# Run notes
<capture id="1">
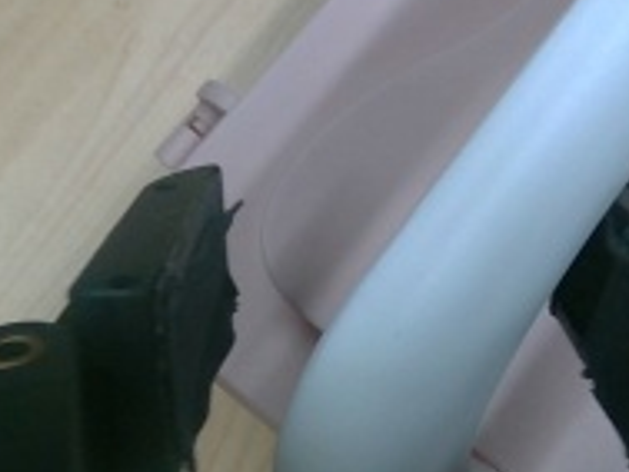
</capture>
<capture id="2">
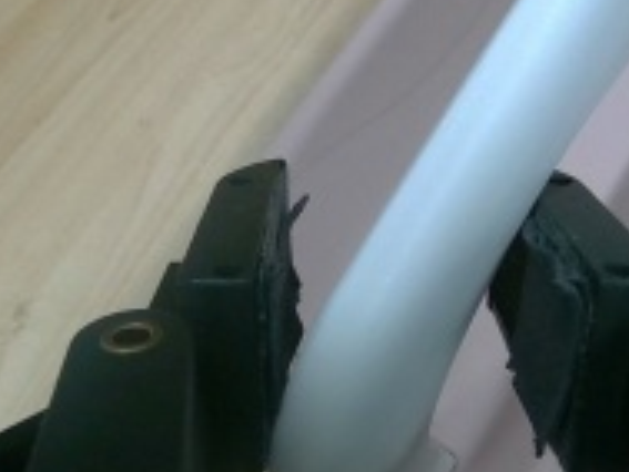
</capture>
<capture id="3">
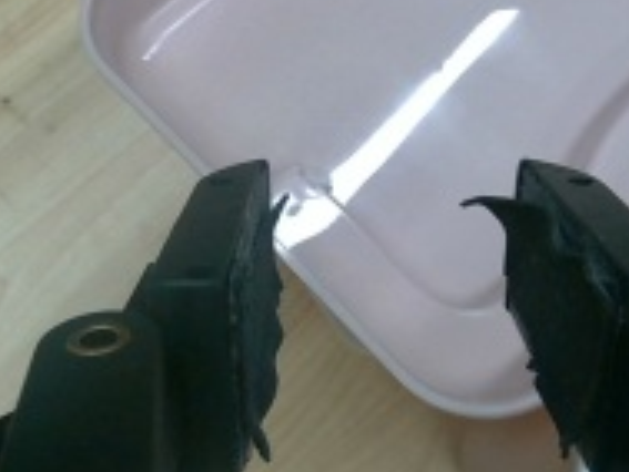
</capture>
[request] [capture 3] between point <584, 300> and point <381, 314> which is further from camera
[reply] point <381, 314>
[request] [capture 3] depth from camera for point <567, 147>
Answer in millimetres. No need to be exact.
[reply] 202 millimeters
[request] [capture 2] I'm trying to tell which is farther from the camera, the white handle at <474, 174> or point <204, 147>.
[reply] point <204, 147>
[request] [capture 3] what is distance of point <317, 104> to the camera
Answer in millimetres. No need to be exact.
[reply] 209 millimeters
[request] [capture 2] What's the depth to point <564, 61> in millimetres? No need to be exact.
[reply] 91 millimeters
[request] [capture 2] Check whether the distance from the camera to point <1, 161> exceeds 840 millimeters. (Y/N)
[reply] N
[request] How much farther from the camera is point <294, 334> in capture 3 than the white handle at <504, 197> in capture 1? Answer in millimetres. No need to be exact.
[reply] 199 millimeters
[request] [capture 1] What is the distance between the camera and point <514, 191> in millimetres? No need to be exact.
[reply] 83 millimeters
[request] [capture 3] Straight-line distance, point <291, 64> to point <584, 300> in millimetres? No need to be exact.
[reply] 143 millimeters
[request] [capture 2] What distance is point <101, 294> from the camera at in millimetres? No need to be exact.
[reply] 330 millimeters
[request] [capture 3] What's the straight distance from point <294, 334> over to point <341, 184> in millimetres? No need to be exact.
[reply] 96 millimeters
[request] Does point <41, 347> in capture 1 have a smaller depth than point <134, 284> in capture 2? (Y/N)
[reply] Y
